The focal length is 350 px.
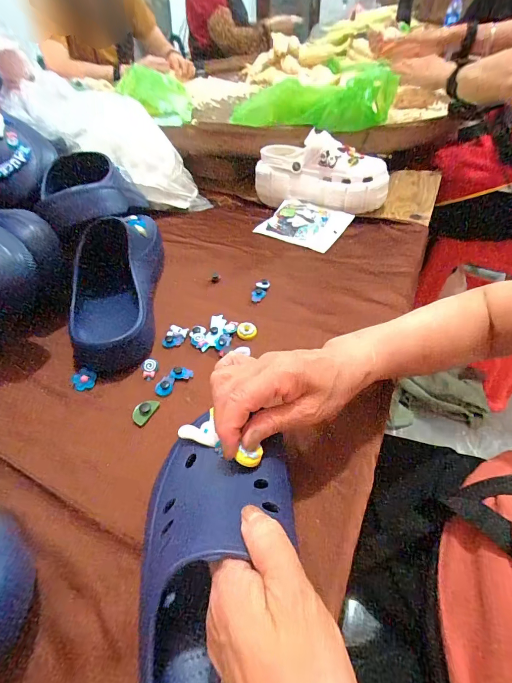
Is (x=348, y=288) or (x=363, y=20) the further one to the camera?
(x=363, y=20)

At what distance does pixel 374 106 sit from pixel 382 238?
335 mm

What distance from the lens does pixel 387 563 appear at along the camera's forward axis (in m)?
0.358

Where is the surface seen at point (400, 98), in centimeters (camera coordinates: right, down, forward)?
(35.6, -59.9, 87.5)

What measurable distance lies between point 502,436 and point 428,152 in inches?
31.76

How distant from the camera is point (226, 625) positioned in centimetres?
16.6

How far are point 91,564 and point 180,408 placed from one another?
0.485 ft

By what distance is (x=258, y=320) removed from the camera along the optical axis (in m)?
0.456

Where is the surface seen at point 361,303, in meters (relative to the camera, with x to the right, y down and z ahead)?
(0.139, -0.050, 0.466)

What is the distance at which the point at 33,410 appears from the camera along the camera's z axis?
382mm

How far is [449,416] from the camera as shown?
1045 mm

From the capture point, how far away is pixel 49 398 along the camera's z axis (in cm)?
39.2

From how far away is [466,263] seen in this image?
93.1cm

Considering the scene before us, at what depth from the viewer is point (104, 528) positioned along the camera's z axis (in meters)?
0.286

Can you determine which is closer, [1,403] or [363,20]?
[1,403]

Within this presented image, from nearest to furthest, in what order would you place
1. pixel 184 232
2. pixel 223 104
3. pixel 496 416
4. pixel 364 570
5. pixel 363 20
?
pixel 364 570 < pixel 184 232 < pixel 496 416 < pixel 223 104 < pixel 363 20

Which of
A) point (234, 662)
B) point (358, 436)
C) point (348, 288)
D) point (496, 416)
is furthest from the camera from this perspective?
point (496, 416)

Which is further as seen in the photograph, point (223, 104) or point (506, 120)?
point (223, 104)

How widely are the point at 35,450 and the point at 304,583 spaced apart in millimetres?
297

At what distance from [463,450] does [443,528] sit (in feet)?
2.783

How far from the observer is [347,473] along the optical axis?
0.309 m

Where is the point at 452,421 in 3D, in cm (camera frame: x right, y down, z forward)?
(57.9, 23.6, 104.5)

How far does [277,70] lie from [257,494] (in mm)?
1575
